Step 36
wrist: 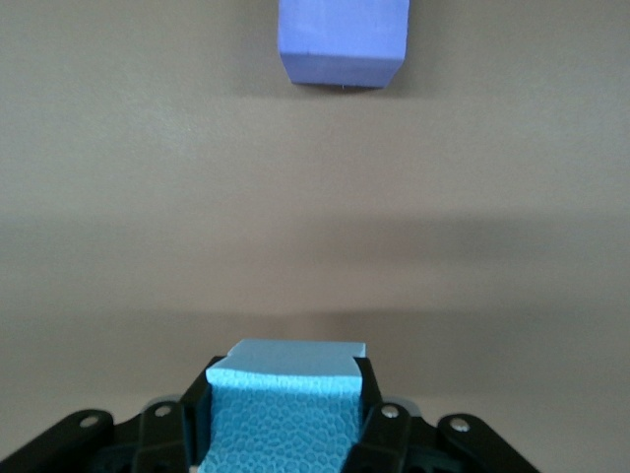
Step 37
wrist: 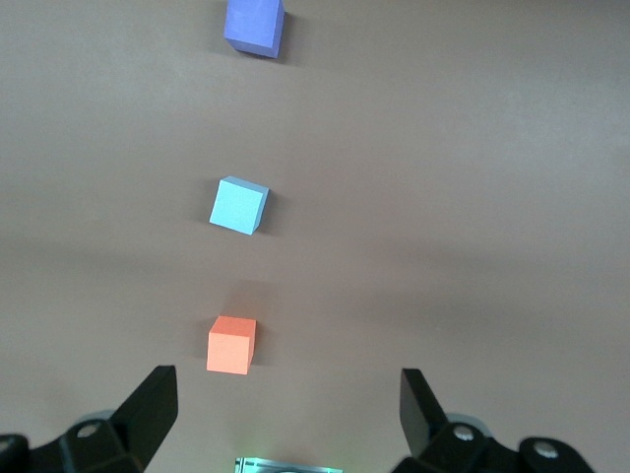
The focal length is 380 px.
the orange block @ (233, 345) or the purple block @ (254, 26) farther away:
the orange block
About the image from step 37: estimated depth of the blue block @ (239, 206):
50 cm
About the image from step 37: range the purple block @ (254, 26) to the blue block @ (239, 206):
22 cm
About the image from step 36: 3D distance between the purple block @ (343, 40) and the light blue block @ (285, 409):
16 cm
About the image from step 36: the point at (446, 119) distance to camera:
24 cm
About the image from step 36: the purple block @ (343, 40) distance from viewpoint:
17 cm
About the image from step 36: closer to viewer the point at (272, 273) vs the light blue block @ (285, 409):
the light blue block @ (285, 409)
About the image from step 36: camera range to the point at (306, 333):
26 cm
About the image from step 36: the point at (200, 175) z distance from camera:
24 cm
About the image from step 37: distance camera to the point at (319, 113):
53 cm
